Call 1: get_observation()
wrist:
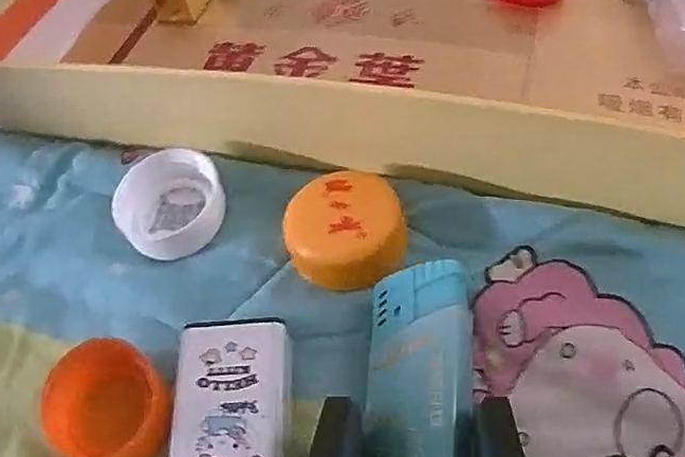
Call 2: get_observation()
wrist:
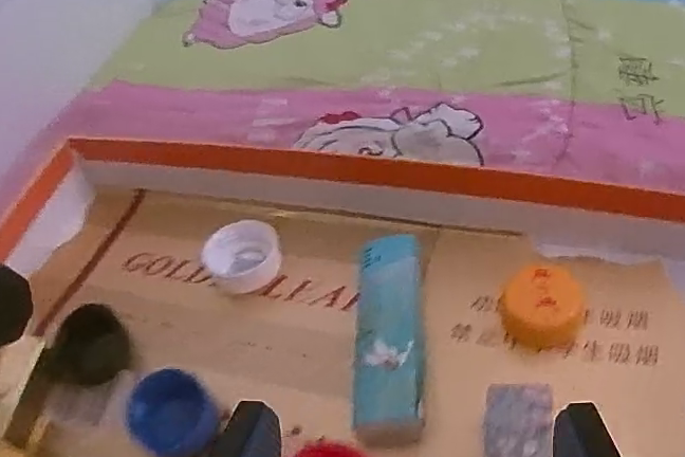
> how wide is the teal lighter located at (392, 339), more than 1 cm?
yes
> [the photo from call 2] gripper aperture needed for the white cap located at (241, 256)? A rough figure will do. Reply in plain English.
The estimated width of the white cap located at (241, 256) is 3 cm.
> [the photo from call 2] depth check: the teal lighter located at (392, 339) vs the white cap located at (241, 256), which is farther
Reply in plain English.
In terms of distance to the camera, between the teal lighter located at (392, 339) and the white cap located at (241, 256) the larger belongs to the white cap.
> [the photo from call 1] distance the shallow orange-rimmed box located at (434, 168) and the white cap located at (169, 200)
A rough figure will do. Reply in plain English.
Going straight from the shallow orange-rimmed box located at (434, 168) to the white cap located at (169, 200) covers 7 cm.
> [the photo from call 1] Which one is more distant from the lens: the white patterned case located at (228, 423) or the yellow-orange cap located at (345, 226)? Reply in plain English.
Between the white patterned case located at (228, 423) and the yellow-orange cap located at (345, 226), the more distant from the lens is the yellow-orange cap.
